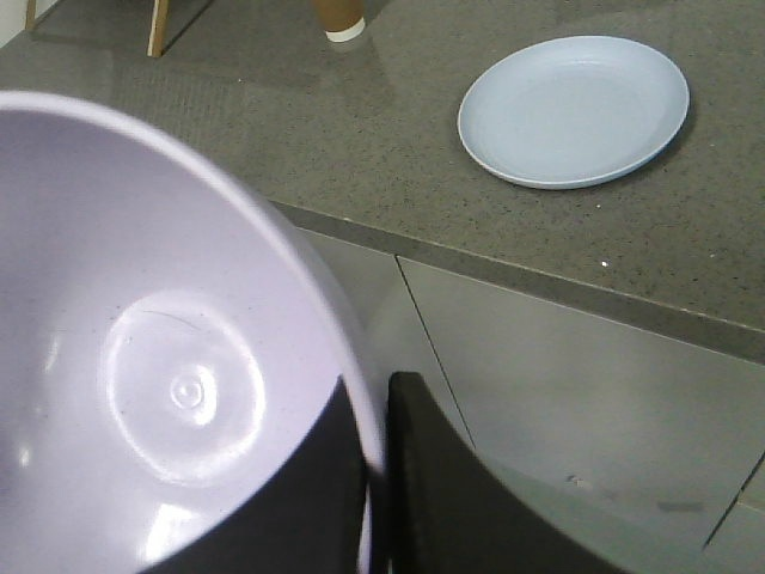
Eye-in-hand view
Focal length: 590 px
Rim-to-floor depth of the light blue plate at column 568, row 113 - 22 millimetres
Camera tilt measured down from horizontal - 51°
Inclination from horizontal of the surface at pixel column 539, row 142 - 1°
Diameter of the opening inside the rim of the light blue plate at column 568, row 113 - 207 millimetres
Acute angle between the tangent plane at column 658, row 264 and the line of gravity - 90°
